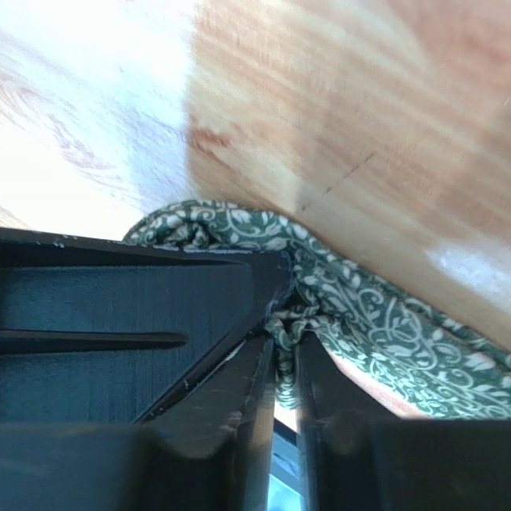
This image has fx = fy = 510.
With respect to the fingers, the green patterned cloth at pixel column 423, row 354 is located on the right.
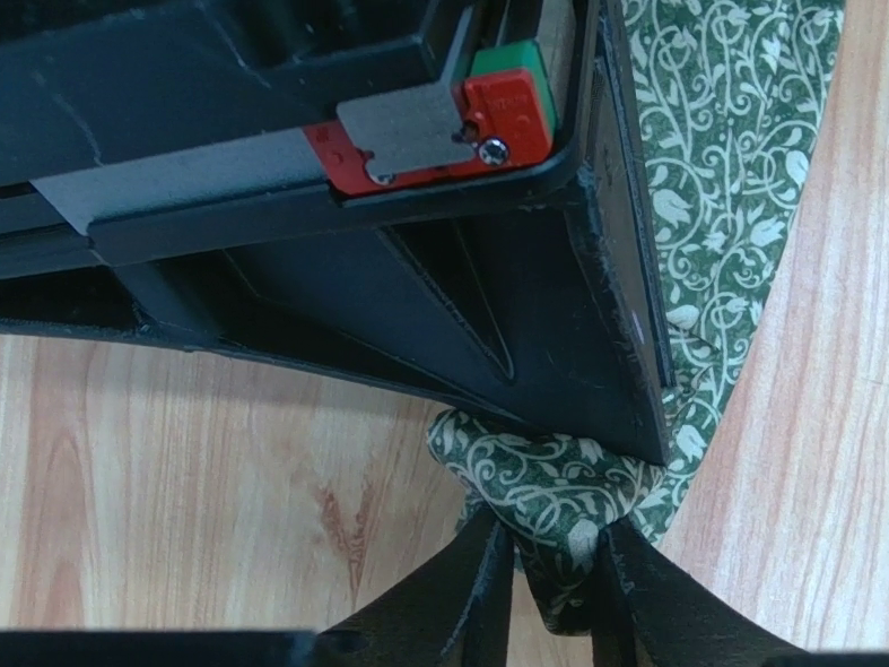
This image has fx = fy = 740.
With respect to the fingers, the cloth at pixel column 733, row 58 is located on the right.
